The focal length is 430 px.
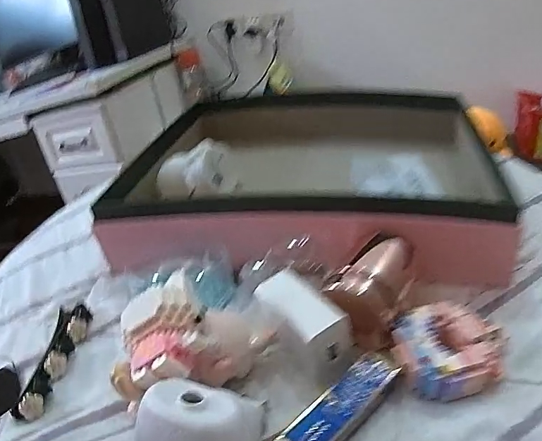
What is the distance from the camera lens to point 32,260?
1.134 ft

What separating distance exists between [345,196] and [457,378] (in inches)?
4.55

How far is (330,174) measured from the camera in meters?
0.387

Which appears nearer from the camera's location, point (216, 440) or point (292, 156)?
point (216, 440)

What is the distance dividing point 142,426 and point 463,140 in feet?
1.212

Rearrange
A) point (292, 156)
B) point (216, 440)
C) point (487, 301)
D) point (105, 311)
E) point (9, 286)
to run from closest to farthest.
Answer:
1. point (216, 440)
2. point (487, 301)
3. point (105, 311)
4. point (9, 286)
5. point (292, 156)

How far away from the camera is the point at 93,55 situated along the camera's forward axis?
123.2cm

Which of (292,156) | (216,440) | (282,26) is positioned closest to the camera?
(216,440)

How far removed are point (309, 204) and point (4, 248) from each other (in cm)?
195.9

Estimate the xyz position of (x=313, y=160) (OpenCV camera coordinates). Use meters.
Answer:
(0.041, -0.059, 0.417)

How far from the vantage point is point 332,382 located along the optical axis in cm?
20.7

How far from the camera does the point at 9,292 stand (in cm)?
31.0

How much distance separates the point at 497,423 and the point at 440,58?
1326 mm

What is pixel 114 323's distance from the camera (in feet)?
0.856

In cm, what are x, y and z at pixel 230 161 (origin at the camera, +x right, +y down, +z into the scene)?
(-3.2, -4.9, 35.4)

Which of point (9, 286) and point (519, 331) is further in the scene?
point (9, 286)

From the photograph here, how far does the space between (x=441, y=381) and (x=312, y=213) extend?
119 millimetres

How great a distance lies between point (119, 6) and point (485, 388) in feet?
4.439

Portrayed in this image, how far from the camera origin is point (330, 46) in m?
1.358

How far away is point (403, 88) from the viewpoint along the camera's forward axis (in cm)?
134.9

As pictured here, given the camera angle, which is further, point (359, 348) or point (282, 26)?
point (282, 26)

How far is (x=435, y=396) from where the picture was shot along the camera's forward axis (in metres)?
0.181

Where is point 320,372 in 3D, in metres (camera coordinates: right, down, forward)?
(0.024, 0.073, 0.200)
